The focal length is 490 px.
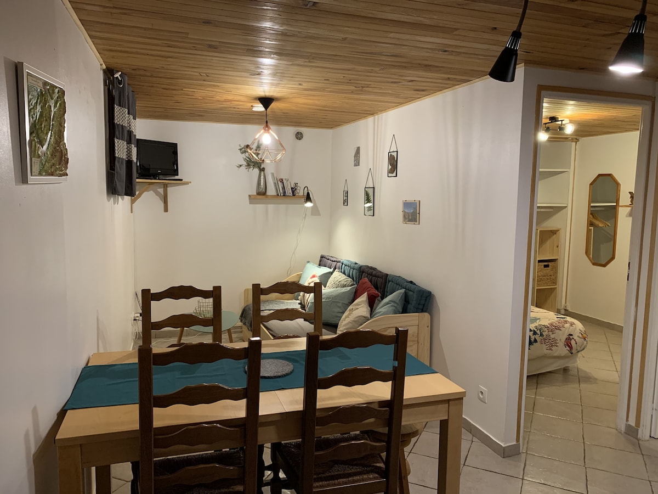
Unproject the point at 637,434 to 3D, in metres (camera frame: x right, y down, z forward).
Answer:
(2.11, 1.28, 3.32)

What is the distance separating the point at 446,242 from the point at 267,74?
5.68 ft

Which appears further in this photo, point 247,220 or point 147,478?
point 247,220

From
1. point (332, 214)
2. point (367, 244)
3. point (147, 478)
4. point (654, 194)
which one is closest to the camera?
point (147, 478)

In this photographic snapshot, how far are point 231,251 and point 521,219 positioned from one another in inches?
144

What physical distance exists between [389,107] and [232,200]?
2.24m

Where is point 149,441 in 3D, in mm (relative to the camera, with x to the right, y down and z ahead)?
(-598, 648, 1625)

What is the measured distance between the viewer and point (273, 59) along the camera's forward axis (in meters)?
2.81

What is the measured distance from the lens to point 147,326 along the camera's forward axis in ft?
8.55

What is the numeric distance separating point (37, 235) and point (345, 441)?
149cm

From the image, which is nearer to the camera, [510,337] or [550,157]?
[510,337]

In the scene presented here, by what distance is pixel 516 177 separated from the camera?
290 cm

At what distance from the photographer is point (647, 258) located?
3.23 m

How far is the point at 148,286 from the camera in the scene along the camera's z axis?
5453 mm

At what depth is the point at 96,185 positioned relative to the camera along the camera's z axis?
2.68 meters

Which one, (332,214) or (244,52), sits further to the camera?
(332,214)

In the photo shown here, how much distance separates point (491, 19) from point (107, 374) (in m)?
2.28

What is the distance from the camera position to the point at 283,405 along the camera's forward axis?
190 centimetres

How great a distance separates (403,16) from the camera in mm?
2072

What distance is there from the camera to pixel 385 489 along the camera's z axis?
2.00 meters

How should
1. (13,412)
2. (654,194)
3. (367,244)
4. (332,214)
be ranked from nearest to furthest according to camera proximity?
(13,412), (654,194), (367,244), (332,214)

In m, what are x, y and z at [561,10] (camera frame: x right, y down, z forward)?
(0.96, -0.97, 2.01)

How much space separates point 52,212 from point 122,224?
2.49m
